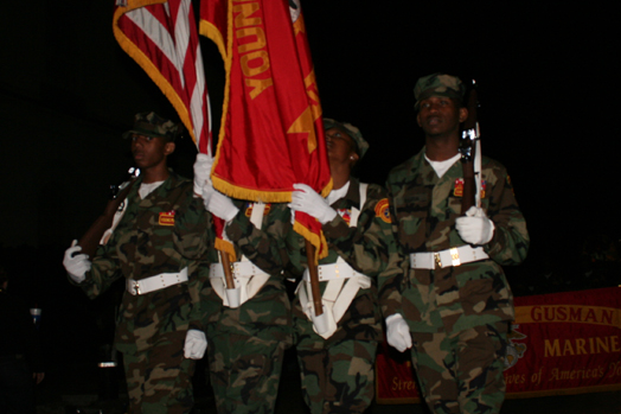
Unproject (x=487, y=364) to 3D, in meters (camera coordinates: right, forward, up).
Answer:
(1.03, 4.52, -0.91)

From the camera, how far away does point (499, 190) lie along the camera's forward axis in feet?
15.9

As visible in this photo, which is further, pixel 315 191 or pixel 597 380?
pixel 597 380

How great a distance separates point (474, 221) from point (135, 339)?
2521 millimetres

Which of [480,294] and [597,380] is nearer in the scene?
[480,294]

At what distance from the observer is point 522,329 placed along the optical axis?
29.6ft

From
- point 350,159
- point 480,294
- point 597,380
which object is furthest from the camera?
point 597,380

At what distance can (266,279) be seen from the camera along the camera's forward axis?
499 centimetres

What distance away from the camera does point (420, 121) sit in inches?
199

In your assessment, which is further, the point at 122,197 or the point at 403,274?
the point at 122,197

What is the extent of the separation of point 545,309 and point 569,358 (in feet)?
2.06

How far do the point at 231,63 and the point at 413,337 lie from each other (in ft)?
7.14

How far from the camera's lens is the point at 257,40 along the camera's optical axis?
207 inches

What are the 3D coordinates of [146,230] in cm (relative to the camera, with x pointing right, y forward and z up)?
(-120, 567, -17)

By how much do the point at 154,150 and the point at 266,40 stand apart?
1.33m

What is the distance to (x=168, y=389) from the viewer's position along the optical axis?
17.3 feet

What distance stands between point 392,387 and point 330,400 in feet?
15.6

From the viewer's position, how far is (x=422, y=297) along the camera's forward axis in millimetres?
4795

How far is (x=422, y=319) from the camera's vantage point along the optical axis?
4.77 m

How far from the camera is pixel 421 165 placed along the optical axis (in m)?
5.07

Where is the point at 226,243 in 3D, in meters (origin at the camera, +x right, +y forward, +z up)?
(-0.54, 5.03, -0.24)

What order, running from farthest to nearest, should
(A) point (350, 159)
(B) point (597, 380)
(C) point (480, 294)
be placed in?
(B) point (597, 380) > (A) point (350, 159) > (C) point (480, 294)

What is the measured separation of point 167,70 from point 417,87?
2.09 m
